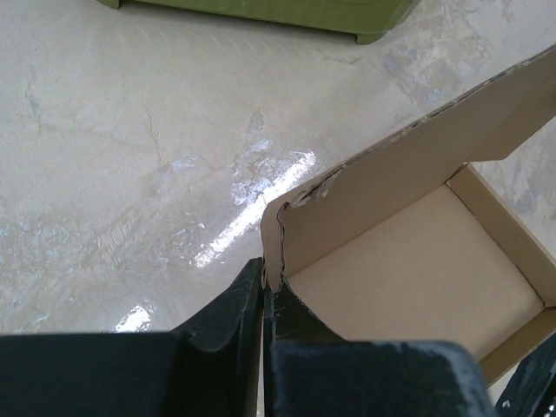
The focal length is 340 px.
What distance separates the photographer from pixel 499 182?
351 mm

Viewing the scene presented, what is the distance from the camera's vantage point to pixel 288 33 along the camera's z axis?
0.34 m

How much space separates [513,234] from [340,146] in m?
0.17

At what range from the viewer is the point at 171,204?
0.28m

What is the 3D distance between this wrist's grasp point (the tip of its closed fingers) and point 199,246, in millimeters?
145

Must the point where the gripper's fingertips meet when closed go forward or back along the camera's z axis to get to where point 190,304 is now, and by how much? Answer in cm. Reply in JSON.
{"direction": "forward", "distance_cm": 12.0}

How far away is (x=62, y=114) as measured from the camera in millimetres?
284

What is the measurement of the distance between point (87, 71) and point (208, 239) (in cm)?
18.5

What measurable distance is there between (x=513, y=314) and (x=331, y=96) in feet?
0.84

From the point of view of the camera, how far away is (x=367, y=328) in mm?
259

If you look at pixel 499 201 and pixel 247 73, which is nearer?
pixel 499 201

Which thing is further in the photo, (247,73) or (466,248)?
(247,73)

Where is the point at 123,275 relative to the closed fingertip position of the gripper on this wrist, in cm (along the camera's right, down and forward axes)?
(-11.7, 2.6, 11.6)

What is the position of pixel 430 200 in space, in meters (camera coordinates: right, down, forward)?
(0.131, -0.010, 0.300)

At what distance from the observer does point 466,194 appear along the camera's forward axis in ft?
0.98

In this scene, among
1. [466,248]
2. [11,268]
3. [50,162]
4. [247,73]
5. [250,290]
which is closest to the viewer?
[250,290]

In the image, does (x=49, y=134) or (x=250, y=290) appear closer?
(x=250, y=290)

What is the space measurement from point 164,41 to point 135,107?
0.07 m

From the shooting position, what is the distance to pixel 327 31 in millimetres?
354

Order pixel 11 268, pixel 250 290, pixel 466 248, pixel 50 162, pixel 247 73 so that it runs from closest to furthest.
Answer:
pixel 250 290 < pixel 11 268 < pixel 50 162 < pixel 466 248 < pixel 247 73

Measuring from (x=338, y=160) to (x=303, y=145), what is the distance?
0.04 metres

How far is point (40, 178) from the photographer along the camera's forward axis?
0.27 meters

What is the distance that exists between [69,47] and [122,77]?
0.174 ft

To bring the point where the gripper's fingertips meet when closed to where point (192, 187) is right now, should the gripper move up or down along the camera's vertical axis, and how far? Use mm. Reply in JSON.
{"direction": "up", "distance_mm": 45}

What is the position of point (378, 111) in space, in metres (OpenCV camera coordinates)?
(0.096, -0.101, 0.343)

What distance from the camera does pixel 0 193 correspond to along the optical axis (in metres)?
0.26

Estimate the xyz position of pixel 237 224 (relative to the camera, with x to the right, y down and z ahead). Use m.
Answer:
(-0.039, 0.011, 0.290)
